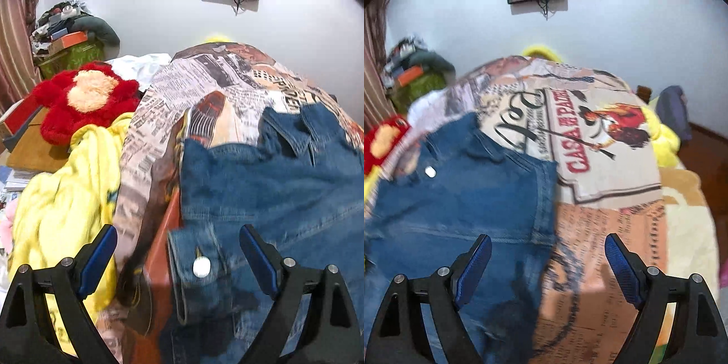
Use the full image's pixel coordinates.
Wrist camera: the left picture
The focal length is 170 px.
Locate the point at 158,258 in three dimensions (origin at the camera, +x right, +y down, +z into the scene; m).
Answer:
(-0.028, 0.092, 0.190)

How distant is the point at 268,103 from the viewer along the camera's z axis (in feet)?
1.11

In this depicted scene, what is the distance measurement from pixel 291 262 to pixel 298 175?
0.21 m

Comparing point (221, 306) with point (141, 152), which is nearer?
point (221, 306)

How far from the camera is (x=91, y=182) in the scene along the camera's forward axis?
18.2 cm

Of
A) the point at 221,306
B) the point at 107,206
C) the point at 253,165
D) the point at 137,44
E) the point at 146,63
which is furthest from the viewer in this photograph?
the point at 137,44

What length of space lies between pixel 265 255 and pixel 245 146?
0.748ft

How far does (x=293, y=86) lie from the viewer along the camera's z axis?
1.384 feet

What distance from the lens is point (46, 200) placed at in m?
0.16

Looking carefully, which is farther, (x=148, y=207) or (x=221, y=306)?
(x=148, y=207)

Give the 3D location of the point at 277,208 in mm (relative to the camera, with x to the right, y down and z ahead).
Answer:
(127, 35, 202)

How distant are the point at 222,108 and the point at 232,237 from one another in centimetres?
26.5

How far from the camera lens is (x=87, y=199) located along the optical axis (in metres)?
0.16

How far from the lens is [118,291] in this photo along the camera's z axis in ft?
0.61

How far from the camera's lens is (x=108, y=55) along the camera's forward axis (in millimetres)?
1180

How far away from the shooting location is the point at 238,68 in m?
0.46

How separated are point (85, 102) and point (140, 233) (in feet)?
1.02

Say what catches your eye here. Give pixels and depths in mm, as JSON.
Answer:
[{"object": "white button", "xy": [201, 267], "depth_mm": 148}, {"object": "yellow blanket", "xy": [65, 201], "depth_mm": 153}, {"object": "printed bedspread", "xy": [177, 92], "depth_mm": 375}, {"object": "red plush toy", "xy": [85, 98], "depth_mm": 310}, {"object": "denim jacket", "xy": [284, 196], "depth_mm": 207}]
